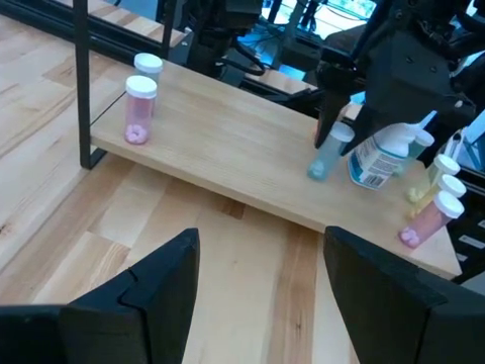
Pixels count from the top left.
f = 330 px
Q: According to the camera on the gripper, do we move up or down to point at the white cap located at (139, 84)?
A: up
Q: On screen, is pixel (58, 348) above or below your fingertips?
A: below
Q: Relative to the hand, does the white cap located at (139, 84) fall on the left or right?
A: left
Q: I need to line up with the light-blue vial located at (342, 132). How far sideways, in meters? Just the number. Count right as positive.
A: 0.10
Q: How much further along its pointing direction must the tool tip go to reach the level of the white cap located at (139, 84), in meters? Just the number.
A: 0.20
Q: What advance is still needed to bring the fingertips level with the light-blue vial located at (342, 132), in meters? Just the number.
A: 0.23
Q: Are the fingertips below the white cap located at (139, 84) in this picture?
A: yes
